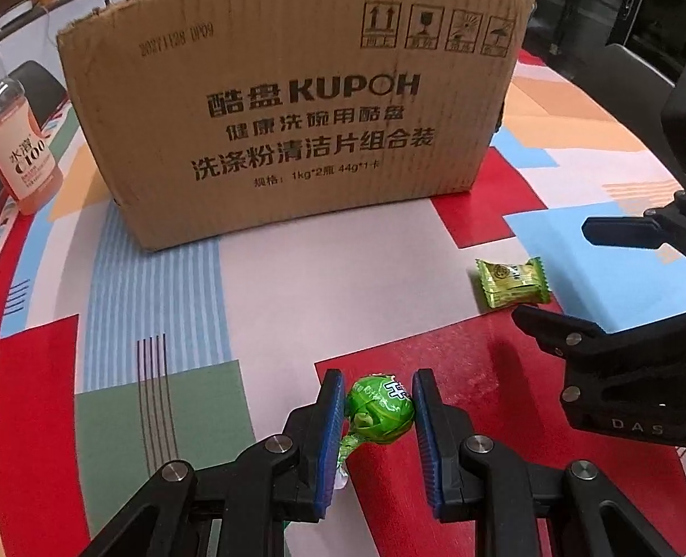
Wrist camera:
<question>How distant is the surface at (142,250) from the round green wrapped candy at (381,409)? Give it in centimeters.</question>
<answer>About 19.1 cm, straight-line.</answer>
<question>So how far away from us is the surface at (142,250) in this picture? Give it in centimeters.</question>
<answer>About 21.0 cm.</answer>
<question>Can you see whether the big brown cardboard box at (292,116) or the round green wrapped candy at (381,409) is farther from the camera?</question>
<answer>The big brown cardboard box is further.</answer>
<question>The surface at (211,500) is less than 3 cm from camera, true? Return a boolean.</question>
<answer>false</answer>
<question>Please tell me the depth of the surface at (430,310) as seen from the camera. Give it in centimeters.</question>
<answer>Roughly 18.6 cm.</answer>
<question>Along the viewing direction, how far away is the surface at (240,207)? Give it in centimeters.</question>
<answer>The camera is 19.5 cm from the surface at (240,207).</answer>
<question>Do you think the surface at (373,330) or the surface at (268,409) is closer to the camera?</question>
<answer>It looks like the surface at (268,409) is nearer.</answer>
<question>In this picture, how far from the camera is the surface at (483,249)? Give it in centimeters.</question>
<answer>I'd say 21.1 cm.</answer>
